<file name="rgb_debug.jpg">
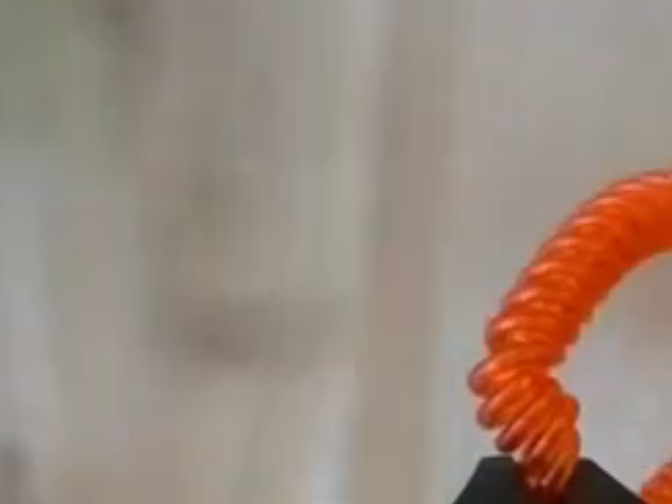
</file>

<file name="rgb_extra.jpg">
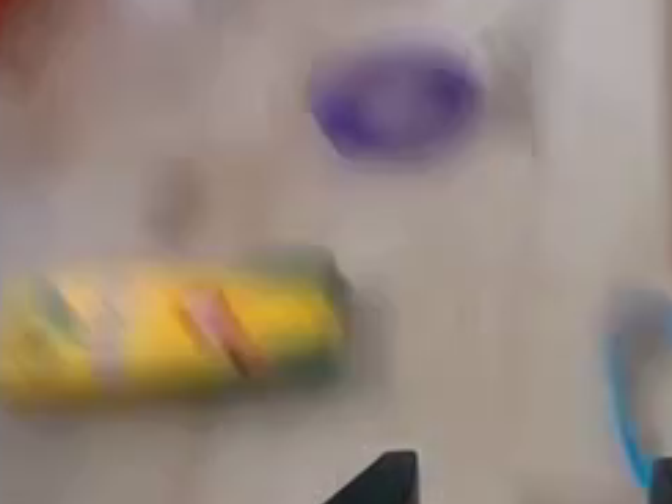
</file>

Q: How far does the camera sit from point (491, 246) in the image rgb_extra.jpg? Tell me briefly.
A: Roughly 26.9 cm from the viewpoint.
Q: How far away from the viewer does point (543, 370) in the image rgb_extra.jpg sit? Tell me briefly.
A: Close to 24.0 cm.
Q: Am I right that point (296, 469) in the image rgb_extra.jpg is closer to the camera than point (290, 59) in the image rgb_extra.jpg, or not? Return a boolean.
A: true
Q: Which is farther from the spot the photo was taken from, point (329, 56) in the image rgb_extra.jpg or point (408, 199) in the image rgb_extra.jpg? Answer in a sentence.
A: Point (329, 56) in the image rgb_extra.jpg is farther.
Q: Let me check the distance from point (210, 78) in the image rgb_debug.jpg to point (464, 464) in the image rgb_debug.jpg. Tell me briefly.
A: About 8.5 cm.
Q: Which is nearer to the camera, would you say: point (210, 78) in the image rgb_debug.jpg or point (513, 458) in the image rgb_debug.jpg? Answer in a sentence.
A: Pretty sure it's point (513, 458) in the image rgb_debug.jpg.
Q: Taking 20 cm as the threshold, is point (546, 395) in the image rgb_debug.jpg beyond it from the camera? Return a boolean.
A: false
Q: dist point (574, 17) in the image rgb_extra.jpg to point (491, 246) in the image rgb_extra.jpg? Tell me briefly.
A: Around 11.1 cm.
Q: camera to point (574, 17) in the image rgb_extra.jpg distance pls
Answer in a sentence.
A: The depth is 33.0 cm.
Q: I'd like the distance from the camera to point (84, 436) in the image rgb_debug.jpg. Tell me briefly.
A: 20.2 cm from the camera.
